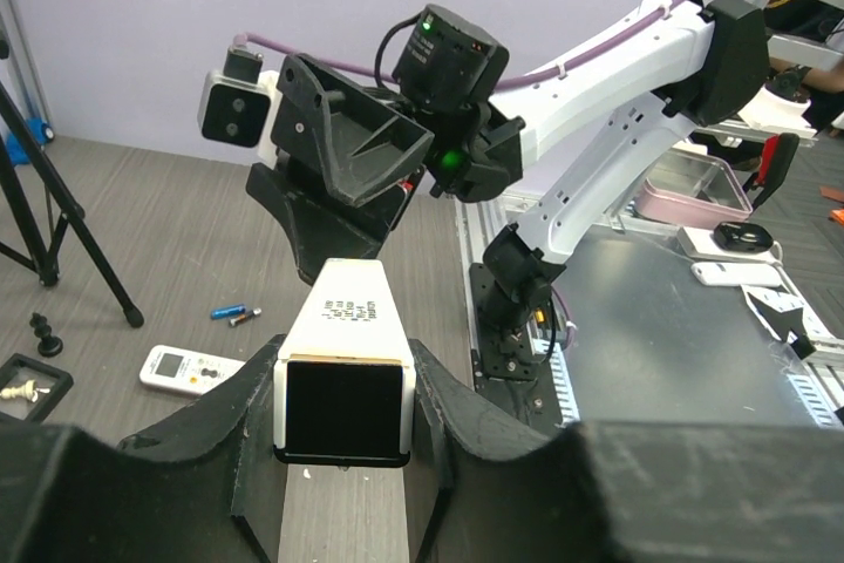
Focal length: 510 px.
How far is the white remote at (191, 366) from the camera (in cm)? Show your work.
True size: about 4.8 cm
Edge pixels: (186, 393), (194, 352)
Apparent size = sqrt((194 - 186)^2 + (393 - 352)^2) = 42 px
Distance from the camera = focal length * true size / apparent size = 510 * 4.8 / 42 = 58.3 cm
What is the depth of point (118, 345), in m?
0.597
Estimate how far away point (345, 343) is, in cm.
11.3
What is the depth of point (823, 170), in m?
3.053
